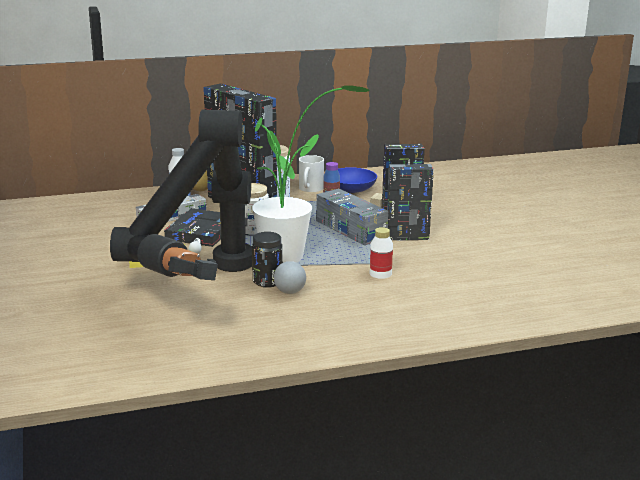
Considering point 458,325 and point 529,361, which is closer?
point 458,325

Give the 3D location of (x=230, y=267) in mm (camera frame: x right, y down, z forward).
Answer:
(-191, 59, 1916)

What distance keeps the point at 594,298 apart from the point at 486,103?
1.083 metres

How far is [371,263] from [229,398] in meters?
0.876

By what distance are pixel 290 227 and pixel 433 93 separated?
98.2 cm

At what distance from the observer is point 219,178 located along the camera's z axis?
1.832 meters

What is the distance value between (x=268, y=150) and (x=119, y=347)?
0.713 metres

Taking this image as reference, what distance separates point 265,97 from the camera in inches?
84.01

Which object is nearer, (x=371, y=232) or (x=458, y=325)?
(x=458, y=325)

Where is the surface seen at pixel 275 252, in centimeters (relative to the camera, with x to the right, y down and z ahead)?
(-9.1, 2.6, 183.1)

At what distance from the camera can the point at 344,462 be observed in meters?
2.322

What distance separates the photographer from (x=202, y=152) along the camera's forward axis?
67.42 inches

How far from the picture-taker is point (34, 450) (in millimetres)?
2355

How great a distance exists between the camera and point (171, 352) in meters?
1.616

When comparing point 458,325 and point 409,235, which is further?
point 409,235

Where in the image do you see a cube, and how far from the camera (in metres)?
(206, 270), 1.588 metres

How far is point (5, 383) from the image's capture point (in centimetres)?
151.7

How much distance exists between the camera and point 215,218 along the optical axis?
214.1 cm
